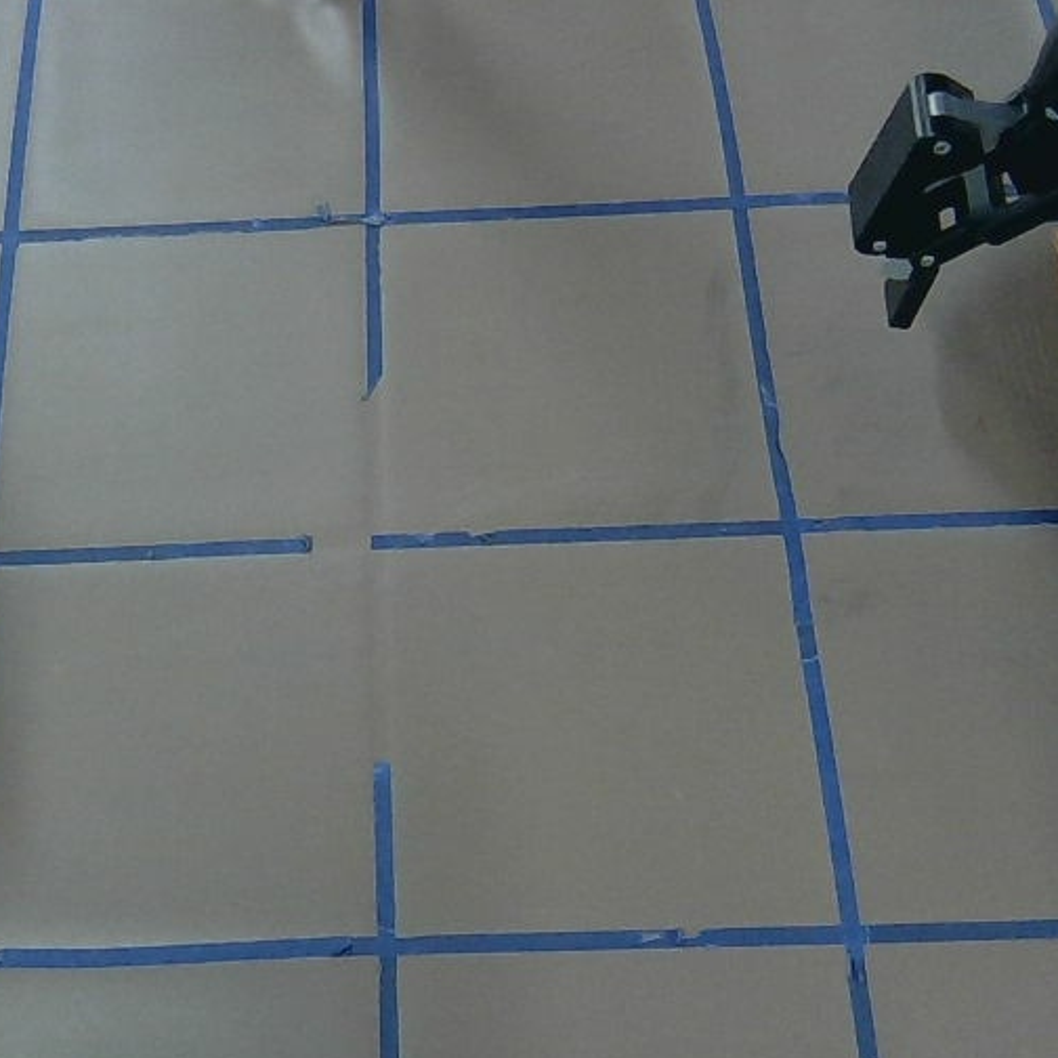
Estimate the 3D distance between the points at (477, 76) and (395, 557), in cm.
37.9
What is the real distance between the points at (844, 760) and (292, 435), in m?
0.377
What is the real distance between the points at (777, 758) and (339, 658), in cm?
25.4
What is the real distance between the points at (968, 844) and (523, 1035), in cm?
26.3
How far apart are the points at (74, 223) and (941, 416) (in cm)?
57.5
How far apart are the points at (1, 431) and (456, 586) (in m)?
0.309
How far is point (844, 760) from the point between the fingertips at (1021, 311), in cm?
33.5
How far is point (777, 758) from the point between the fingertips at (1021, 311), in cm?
33.9
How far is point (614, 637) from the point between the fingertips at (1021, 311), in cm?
34.8
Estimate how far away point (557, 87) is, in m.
1.023
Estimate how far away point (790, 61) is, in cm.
101.6
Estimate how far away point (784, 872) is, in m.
0.792
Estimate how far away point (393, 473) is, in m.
0.905
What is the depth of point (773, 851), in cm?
79.7
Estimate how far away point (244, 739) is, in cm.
83.6
